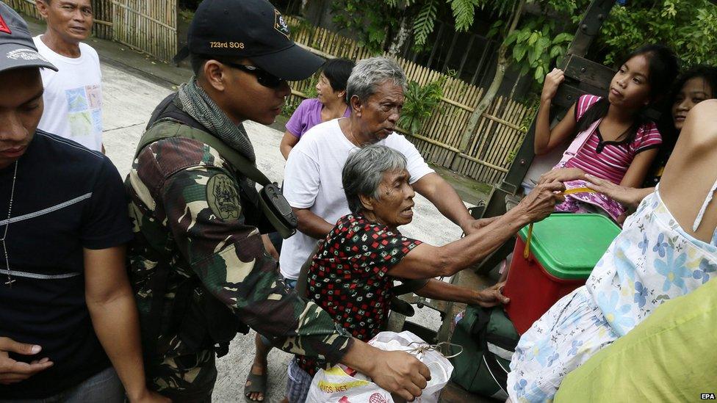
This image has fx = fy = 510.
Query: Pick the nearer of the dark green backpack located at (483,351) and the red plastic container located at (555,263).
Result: red plastic container
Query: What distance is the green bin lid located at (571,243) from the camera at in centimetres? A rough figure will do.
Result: 128
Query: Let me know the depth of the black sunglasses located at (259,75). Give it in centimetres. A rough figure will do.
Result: 103
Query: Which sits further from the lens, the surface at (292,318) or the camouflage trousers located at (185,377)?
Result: camouflage trousers located at (185,377)
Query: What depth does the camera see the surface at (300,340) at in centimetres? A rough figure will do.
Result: 100
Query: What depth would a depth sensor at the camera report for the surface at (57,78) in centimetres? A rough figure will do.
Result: 172
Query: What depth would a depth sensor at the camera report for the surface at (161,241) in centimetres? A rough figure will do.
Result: 101
